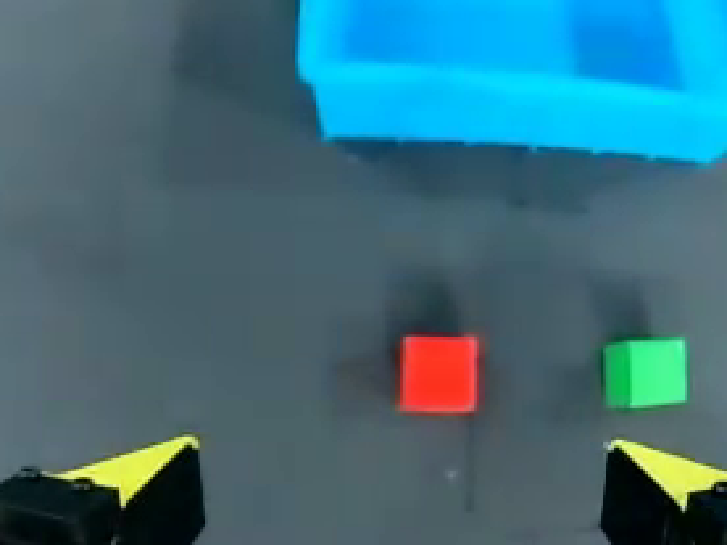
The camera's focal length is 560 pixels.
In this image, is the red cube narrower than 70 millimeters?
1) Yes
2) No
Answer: 1) Yes
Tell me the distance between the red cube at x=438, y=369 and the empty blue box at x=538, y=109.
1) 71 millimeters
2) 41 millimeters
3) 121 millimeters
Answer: 3) 121 millimeters
